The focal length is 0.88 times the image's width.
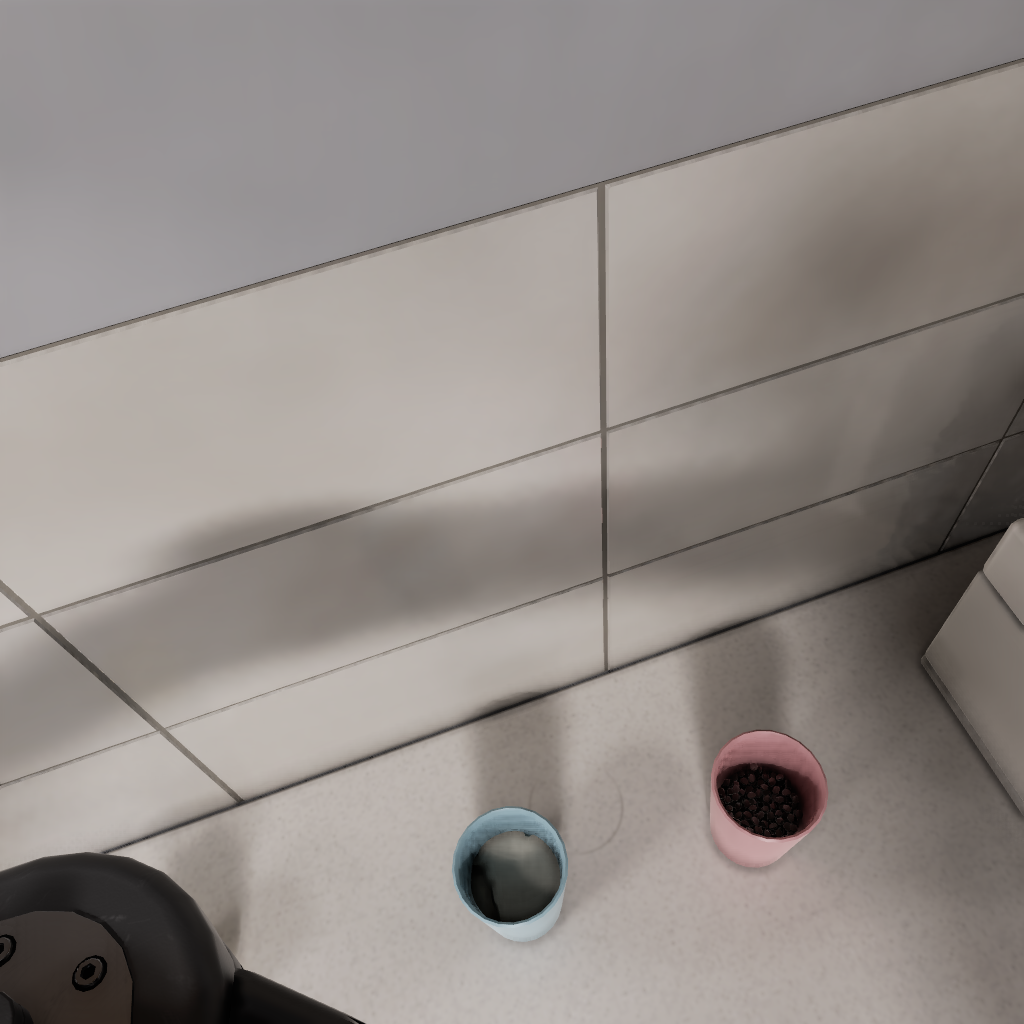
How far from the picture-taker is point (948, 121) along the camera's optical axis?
1.275ft

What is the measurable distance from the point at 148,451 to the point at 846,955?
539 mm

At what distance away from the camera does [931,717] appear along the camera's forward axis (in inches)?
27.06

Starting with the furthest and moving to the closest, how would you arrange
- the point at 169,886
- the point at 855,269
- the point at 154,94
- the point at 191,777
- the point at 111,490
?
the point at 191,777
the point at 855,269
the point at 111,490
the point at 154,94
the point at 169,886

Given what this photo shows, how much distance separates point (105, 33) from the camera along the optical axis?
25.9 cm

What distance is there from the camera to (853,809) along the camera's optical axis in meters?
0.655

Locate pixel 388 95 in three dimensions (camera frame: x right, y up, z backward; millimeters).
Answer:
(-41, 138, -301)

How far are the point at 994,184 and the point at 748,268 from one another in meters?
0.126

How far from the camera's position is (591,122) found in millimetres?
334

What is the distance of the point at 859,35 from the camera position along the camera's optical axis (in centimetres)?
34.3

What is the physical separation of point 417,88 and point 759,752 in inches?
18.81

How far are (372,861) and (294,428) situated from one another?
1.285 feet

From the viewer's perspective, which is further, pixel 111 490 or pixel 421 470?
pixel 421 470

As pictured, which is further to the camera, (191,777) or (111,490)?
(191,777)

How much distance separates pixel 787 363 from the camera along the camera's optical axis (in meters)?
0.486

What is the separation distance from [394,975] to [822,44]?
1.964 feet

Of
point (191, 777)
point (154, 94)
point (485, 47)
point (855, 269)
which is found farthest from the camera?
point (191, 777)

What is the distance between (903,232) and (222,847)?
0.609 metres

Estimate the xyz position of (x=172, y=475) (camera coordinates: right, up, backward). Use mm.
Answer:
(-150, 16, -402)

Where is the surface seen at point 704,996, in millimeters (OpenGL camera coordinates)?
(126, -318, -597)

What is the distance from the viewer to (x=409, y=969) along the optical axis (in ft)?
2.040

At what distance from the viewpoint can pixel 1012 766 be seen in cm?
63.2

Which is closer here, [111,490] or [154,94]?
[154,94]
